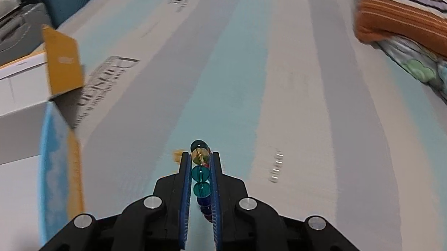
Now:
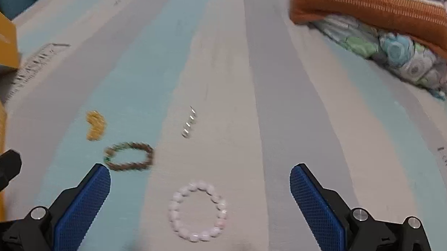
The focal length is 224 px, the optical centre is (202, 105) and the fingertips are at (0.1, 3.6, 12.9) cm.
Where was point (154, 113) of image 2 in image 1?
[242, 154]
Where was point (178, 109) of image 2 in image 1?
[264, 147]
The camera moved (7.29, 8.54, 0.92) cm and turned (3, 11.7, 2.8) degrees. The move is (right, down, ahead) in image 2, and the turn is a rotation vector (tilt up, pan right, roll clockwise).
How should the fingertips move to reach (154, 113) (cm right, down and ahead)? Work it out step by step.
Same point in image 1: (242, 154)
Lens distortion: small
Without the rotation = (242, 154) rotated by (-3, -11.7, -2.8) degrees = (199, 165)
Parallax in y = 165 − 113 = 52 px
Pixels from centre = 165 − 105 = 60 px
Depth = (focal length × move down − pixels from centre × move ahead) / parallax = (224 × 8.54 − 60 × 0.92) / 52 = (1912.96 − 55.2) / 52 = 1857.76 / 52 = 35.7 cm
Right of the camera = (x − centre x) × depth / focal length = (154 − 202) × 35.7 / 224 = -7.7 cm
Down from the camera = (y − centre y) × depth / focal length = (113 − 105) × 35.7 / 224 = 1.3 cm
From the fingertips = (right, down, depth) − fingertips = (-7.7, 1.3, 35.7) − (0.1, 3.6, 12.9) = (-7.8, -2.3, 22.8) cm
Would the fingertips close on that exact spot? no
